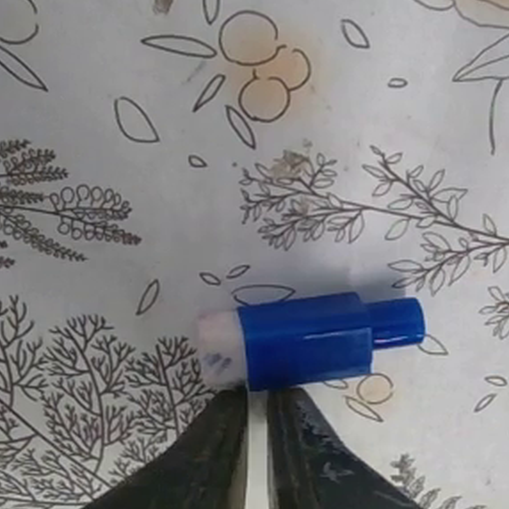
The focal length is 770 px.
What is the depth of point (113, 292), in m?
0.138
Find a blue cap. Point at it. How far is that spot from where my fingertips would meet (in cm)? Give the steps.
Where the fingertips would meet: at (252, 404), depth ≈ 14.9 cm
Blue cap: at (314, 339), depth ≈ 13.7 cm
Ahead = object depth − fingertip depth = 13.7 − 14.9 = -1.2 cm
Right of the fingertips ≈ 1.1 cm
Down from the fingertips ≈ -1.3 cm
Total distance = √(ahead² + right² + down²) = √((-1.2)² + 1.1² + (-1.3)²) = 2.1 cm
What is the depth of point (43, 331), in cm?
13.9
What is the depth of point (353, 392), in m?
0.155
